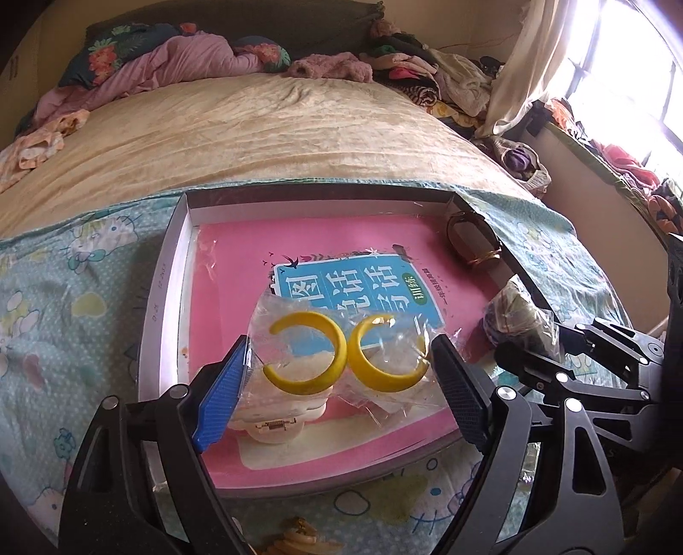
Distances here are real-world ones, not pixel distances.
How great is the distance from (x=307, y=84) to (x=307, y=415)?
3.513 feet

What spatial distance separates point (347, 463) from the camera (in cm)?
11.6

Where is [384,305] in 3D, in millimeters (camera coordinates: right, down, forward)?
(33, 25, 195)

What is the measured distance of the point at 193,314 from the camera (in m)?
0.164

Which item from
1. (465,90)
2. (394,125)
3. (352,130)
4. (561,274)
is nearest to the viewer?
(561,274)

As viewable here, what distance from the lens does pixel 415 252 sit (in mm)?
251

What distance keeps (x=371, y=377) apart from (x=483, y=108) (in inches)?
68.08

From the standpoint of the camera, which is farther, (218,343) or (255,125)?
(255,125)

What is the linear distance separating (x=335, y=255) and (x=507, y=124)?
5.483 ft

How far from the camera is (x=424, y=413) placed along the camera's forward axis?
0.145 m

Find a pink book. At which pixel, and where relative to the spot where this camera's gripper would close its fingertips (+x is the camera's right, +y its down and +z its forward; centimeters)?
(342, 239), offset (0.2, -6.5, 11.2)

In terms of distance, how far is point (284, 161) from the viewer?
332mm

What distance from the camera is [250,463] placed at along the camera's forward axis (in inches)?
4.24

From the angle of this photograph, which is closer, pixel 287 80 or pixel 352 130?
pixel 352 130

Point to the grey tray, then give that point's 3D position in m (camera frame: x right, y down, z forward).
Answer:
(167, 290), at (-0.116, 0.013, 0.148)

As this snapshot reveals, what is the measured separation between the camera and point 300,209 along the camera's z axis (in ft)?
0.812

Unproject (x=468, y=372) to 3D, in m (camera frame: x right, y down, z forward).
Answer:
(0.045, 0.035, 0.080)

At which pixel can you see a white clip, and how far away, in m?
[273,423], 0.111 m

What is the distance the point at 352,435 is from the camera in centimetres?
13.0

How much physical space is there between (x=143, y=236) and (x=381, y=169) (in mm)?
331
